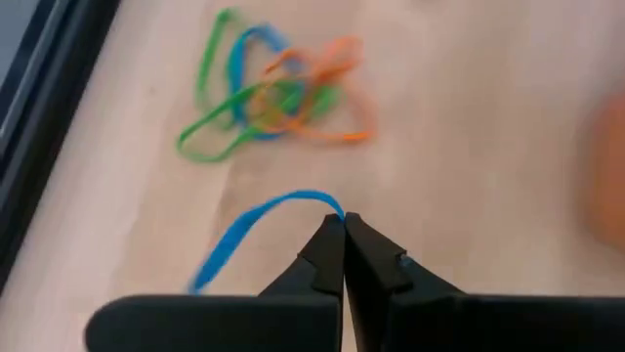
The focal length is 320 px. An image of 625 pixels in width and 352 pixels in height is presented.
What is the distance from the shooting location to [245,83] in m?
0.188

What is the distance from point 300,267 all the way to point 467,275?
0.425 feet

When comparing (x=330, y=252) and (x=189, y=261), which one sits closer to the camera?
(x=330, y=252)

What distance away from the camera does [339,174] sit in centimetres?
17.8

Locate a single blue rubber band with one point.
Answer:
[229,240]

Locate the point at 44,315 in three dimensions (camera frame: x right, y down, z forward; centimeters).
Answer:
(-15.7, 7.9, 18.2)

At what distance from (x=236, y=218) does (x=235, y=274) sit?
0.101ft

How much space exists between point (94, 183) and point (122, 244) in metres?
0.043

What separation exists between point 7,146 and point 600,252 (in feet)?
1.066

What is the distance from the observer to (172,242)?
181 mm

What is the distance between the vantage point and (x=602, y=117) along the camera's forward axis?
168 millimetres

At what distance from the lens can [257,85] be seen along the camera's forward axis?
7.04 inches

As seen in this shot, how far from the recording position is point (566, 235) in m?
0.162

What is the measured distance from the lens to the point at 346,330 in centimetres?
16.5

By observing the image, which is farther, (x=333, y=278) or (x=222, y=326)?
(x=333, y=278)

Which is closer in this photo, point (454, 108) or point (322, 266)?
point (322, 266)

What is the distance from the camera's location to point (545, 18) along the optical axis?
18.0cm

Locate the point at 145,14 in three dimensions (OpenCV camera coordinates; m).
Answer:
(-0.111, -0.108, 0.205)
